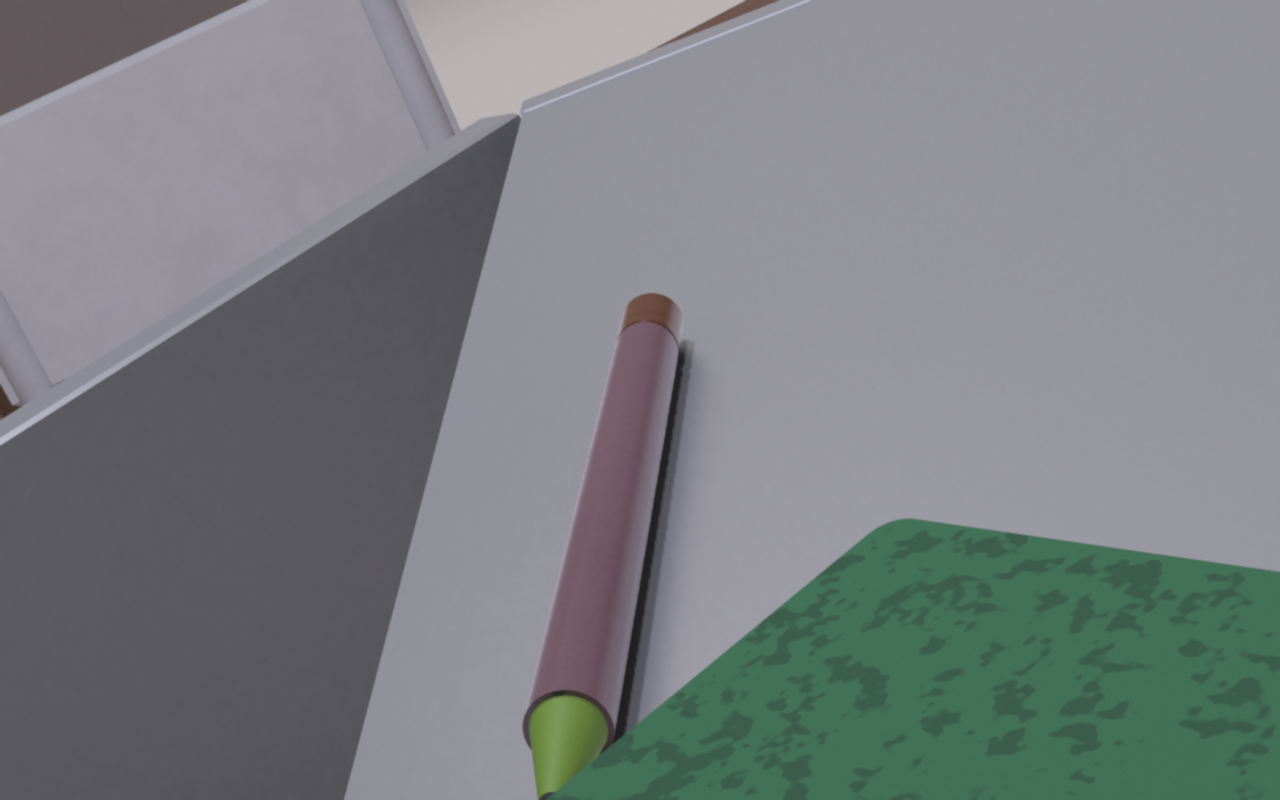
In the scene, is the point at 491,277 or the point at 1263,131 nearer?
the point at 1263,131

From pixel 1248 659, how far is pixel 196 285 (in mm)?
1548

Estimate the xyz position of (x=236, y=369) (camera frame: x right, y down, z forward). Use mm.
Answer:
(-87, -7, 438)

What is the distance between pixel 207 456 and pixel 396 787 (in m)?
0.23

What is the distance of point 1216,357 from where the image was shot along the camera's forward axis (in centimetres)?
22.8

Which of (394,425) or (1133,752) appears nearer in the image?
(1133,752)

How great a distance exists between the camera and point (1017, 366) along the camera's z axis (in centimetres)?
24.6

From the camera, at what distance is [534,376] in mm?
311

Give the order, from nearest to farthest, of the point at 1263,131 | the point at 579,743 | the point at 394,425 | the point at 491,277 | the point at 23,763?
the point at 579,743 < the point at 1263,131 < the point at 491,277 < the point at 23,763 < the point at 394,425

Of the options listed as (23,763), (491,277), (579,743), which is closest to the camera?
(579,743)

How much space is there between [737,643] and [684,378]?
129mm

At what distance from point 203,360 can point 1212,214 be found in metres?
0.24

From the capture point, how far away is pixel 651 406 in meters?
0.26

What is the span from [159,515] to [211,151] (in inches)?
48.34

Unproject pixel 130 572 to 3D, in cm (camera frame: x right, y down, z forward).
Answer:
(-10.5, 3.6, 42.0)

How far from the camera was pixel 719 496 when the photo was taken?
0.25 m

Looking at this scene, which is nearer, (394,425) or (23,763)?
(23,763)

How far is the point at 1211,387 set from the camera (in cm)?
22.2

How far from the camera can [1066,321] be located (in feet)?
0.83

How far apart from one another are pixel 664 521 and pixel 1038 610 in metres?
0.10

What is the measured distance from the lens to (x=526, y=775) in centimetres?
20.3

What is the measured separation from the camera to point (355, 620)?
0.46m

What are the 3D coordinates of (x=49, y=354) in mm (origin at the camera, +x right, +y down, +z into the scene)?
(-460, -35, 1589)
